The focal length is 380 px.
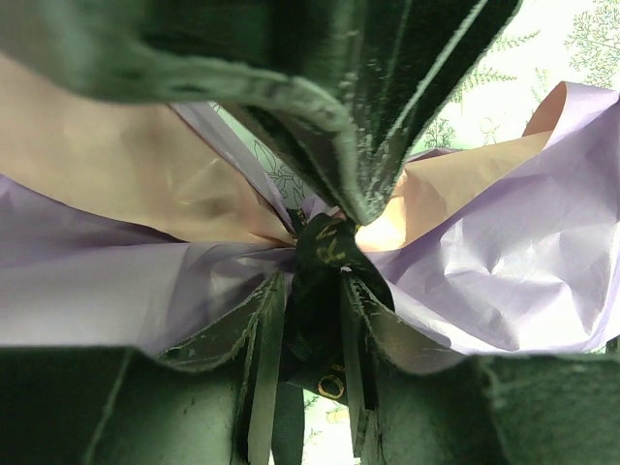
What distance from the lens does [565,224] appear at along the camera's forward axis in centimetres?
14.4

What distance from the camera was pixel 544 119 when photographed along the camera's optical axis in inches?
6.12

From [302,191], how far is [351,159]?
0.119m

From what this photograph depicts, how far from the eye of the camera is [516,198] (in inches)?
5.95

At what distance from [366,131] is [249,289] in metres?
0.090

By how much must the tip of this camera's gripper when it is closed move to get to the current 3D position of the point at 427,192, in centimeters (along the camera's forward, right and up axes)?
(0.6, 4.8, 3.7)

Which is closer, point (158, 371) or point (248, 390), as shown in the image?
point (158, 371)

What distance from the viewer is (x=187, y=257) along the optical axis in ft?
0.432

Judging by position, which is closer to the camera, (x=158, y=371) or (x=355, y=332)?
(x=158, y=371)

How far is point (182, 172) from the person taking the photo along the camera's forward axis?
139 mm

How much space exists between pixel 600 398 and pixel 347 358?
91 mm

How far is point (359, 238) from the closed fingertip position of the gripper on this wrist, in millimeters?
27

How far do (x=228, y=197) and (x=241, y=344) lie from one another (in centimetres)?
7.9

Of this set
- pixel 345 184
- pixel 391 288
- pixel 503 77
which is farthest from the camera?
pixel 503 77

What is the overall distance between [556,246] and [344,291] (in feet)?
0.271

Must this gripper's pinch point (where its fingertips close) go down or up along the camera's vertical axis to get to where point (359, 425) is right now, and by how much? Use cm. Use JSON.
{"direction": "down", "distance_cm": 2.5}

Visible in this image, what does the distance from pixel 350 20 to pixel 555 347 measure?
0.138 meters

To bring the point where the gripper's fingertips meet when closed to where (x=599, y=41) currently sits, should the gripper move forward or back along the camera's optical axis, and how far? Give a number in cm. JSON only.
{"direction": "forward", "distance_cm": 6.2}

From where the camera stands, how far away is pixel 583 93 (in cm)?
14.5

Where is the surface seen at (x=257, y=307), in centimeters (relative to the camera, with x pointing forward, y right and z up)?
(10.6, -1.6, -2.1)

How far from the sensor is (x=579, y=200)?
14.3 cm

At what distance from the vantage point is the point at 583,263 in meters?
0.138

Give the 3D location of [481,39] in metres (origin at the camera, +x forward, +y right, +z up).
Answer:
(0.086, 0.038, 0.044)

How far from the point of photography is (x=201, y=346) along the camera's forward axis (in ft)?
0.259

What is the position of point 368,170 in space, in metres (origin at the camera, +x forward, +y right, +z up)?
(0.091, 0.013, 0.015)

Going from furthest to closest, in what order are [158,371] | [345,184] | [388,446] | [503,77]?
1. [503,77]
2. [345,184]
3. [388,446]
4. [158,371]

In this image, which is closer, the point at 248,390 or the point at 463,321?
the point at 248,390
